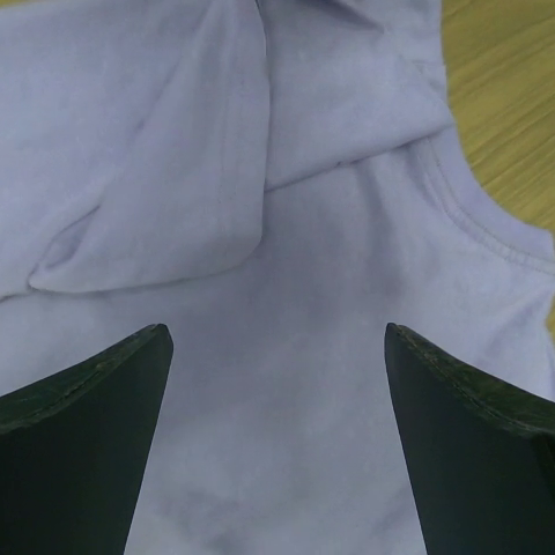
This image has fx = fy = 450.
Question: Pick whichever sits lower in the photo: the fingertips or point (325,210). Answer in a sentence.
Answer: The fingertips are lower in the photo.

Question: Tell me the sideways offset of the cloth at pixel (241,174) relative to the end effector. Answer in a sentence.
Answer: Taken left-right from the claw, the cloth at pixel (241,174) is located 0.8 inches to the left.

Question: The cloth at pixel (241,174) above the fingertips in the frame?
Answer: Yes.

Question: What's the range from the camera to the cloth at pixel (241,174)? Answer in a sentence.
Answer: The cloth at pixel (241,174) appears at a camera distance of 8.6 inches.

